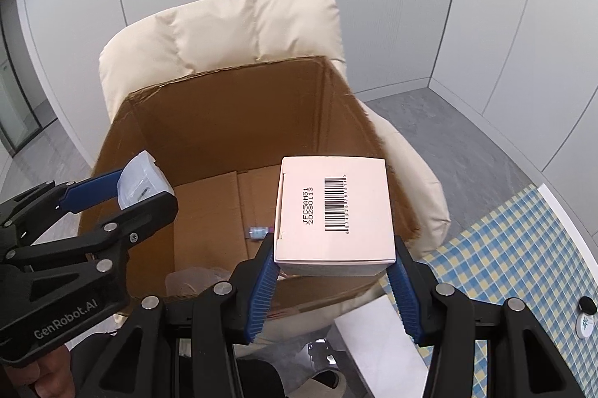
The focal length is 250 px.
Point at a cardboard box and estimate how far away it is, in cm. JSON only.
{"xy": [334, 224], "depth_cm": 10.3}
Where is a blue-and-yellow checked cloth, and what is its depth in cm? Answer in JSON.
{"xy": [519, 252], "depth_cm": 33.1}
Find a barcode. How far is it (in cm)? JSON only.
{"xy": [334, 185], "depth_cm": 11.2}
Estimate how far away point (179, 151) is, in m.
0.36
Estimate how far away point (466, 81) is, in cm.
122.2
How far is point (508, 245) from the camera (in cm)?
34.2
